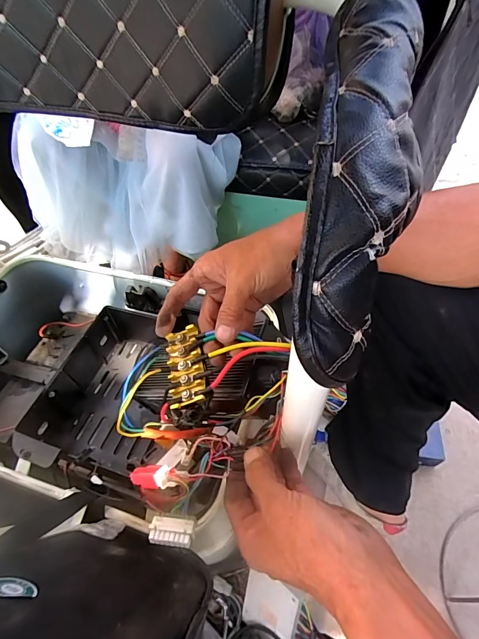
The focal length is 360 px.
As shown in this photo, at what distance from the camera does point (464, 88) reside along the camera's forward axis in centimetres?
46.4

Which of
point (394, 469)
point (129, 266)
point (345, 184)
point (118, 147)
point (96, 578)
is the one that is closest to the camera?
point (345, 184)

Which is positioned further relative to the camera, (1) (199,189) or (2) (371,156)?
(1) (199,189)

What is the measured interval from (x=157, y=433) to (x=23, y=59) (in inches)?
15.38

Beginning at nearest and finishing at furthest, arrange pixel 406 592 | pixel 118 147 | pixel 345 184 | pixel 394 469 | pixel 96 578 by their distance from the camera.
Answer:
pixel 345 184 → pixel 406 592 → pixel 96 578 → pixel 394 469 → pixel 118 147

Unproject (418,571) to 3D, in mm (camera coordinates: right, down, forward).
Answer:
(366, 517, 751)

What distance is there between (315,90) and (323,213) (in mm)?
577

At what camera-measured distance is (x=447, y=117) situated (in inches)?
18.95

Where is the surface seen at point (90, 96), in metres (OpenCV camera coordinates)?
(-0.149, -0.223, 0.359)

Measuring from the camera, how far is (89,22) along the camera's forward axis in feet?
1.033

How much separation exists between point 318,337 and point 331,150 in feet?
0.321

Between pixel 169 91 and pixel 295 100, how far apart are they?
0.369m

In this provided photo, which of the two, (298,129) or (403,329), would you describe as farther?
(298,129)

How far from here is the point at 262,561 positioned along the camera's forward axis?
10.71 inches

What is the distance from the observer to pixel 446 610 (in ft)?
2.333

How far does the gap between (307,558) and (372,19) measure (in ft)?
1.130

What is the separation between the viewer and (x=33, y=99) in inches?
14.76

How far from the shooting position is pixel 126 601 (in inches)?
9.46

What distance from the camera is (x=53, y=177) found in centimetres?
59.0

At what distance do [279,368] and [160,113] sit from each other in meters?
0.278

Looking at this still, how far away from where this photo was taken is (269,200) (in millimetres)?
716

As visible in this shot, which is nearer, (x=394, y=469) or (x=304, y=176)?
(x=394, y=469)

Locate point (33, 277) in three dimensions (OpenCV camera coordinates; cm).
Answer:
(-35.5, -7.3, 62.2)
